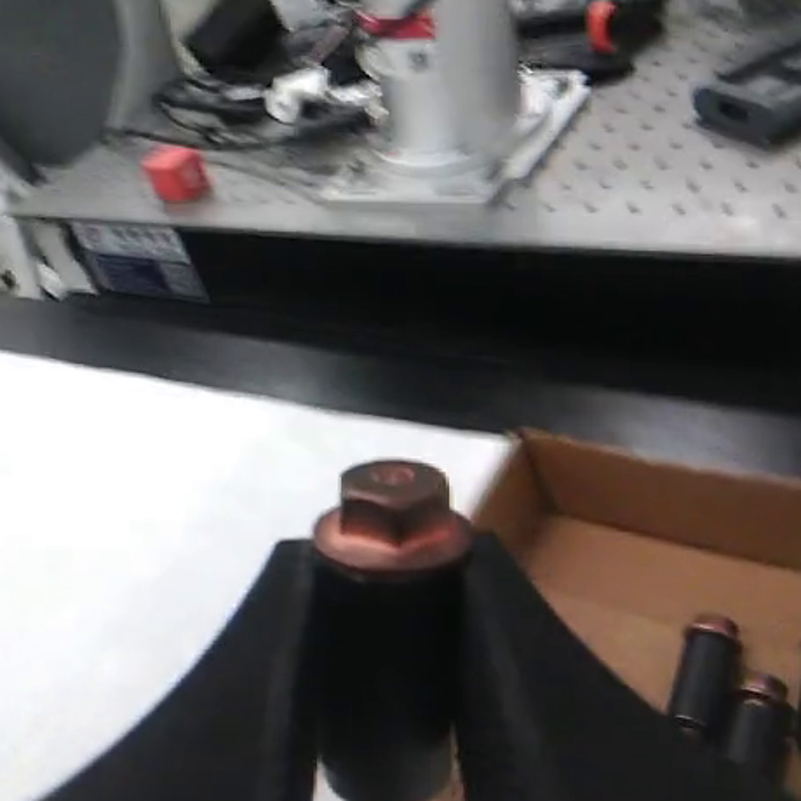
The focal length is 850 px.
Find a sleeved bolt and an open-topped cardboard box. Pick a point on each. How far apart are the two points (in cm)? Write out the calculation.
Sleeved bolt: pixel (389, 504), depth ≈ 9.9 cm
Open-topped cardboard box: pixel (693, 497), depth ≈ 35.2 cm
Gap across the image ≈ 13.1 cm
Depth gap = 35.2 − 9.9 = 25.3 cm
Straight-line distance = √(gap across the image² + depth gap²) = √(13.1² + 25.3²) = 28.5 cm
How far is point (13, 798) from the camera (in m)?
0.345
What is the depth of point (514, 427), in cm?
44.9
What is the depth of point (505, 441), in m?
0.442
